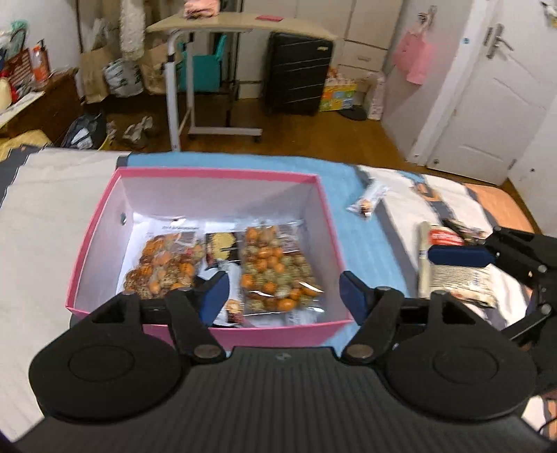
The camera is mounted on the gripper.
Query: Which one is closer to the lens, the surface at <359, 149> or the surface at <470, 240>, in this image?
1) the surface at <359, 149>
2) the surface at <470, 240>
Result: 2
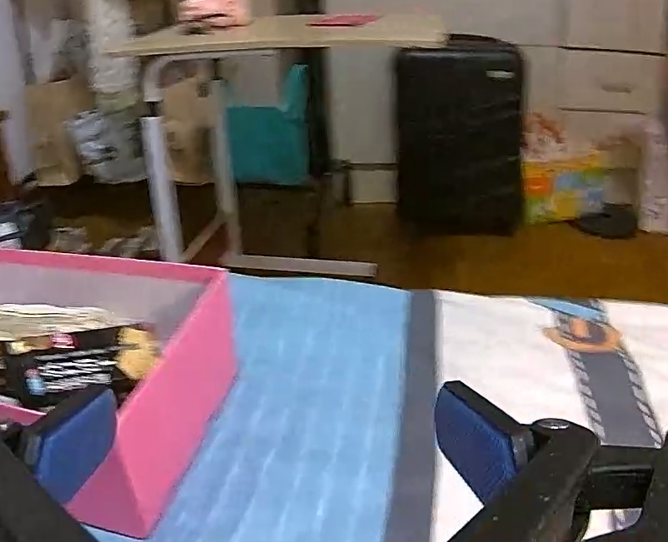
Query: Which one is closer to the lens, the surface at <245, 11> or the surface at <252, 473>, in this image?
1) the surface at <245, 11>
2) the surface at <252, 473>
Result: 2
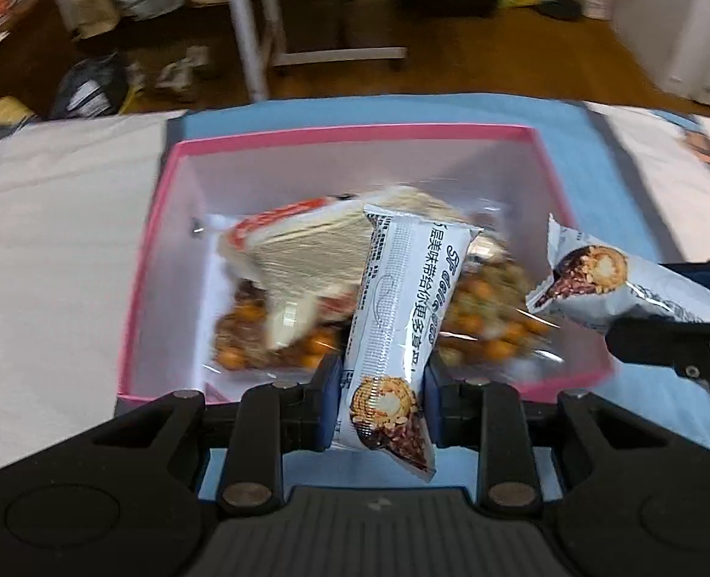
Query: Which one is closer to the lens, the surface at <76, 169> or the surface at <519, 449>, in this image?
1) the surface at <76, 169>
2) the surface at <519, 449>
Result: 2
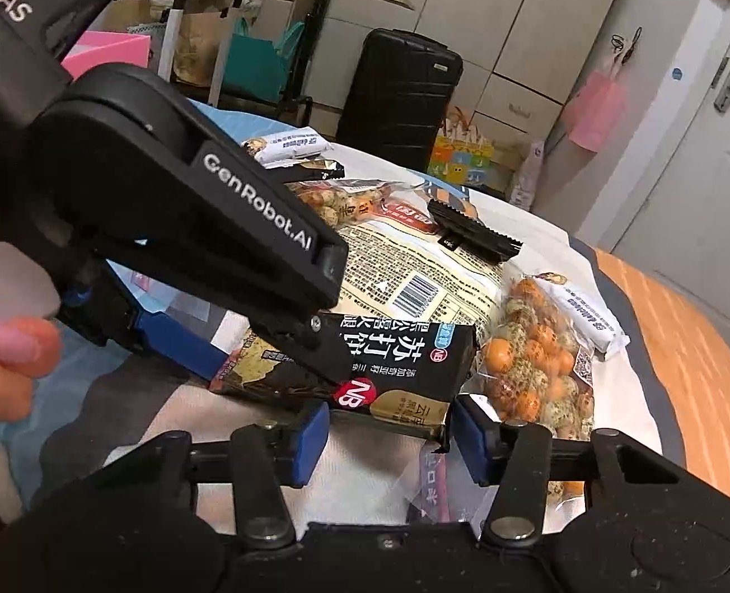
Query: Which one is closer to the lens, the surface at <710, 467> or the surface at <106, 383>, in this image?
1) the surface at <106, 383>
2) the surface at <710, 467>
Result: 1
